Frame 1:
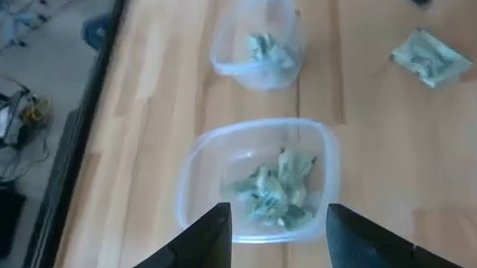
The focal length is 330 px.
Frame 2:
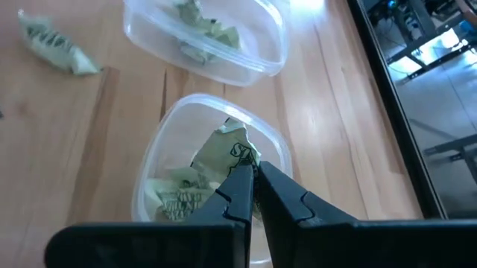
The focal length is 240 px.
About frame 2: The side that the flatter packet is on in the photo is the left.
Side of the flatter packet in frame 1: right.
